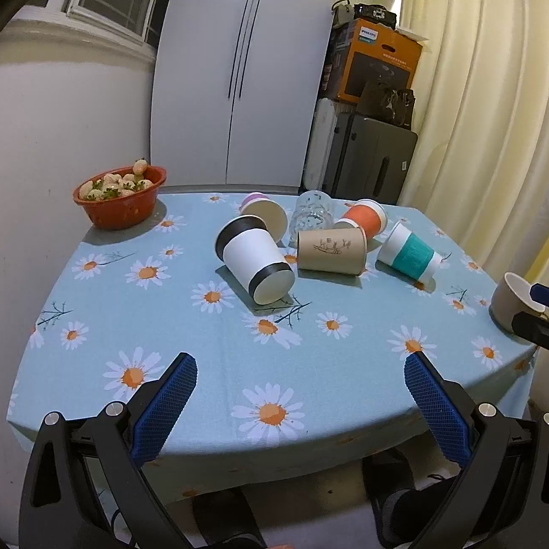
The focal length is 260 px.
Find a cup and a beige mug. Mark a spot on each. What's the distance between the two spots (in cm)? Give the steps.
Cup: at (243, 245), depth ≈ 28.6 cm
Beige mug: at (511, 298), depth ≈ 31.0 cm
Gap in the image plane ≈ 39.7 cm
Depth gap = 31.0 - 28.6 = 2.4 cm
Straight-line distance = sqrt(gap in the image plane^2 + depth gap^2) = sqrt(39.7^2 + 2.4^2) = 39.8 cm
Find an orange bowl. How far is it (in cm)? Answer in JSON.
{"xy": [114, 214], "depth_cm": 32.8}
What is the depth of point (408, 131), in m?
1.099
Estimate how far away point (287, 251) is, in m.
0.398
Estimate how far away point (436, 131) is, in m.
1.025
